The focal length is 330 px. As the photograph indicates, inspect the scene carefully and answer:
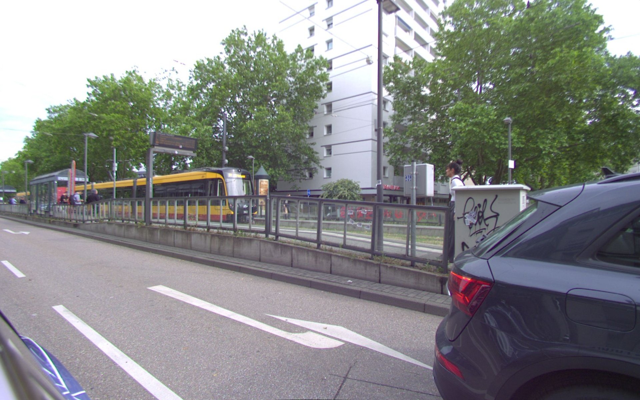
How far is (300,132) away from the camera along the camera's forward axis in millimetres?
38381

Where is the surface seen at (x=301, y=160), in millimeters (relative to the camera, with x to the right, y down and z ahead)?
(-1627, -4313, 38928)

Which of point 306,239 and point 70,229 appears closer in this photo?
point 306,239

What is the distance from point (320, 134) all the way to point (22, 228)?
32186 millimetres

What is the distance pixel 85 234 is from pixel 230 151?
25991 mm

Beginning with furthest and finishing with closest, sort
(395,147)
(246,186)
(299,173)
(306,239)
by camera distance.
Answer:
(299,173) → (395,147) → (246,186) → (306,239)

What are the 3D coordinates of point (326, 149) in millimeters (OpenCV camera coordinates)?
(1496, -6361, 44301)

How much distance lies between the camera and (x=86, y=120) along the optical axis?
41.8 meters

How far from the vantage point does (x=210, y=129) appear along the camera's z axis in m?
34.4

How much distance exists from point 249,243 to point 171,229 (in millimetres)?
3995

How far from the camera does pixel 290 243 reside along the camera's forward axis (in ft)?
22.3

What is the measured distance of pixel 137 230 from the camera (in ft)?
38.2

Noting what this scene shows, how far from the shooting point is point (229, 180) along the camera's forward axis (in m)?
18.8

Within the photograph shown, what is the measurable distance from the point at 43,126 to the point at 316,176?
4119 cm

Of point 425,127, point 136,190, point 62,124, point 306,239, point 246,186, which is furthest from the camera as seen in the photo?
point 62,124

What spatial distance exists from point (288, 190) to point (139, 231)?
36992mm

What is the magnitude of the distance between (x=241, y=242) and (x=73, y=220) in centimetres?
1490

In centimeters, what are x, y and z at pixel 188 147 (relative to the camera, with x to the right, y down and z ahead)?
(-478, -188, 1252)

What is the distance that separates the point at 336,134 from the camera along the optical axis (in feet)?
140

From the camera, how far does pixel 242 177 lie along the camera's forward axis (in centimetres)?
1956

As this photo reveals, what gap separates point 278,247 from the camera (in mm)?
6789

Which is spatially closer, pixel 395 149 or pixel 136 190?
pixel 136 190

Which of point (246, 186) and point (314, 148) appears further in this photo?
point (314, 148)
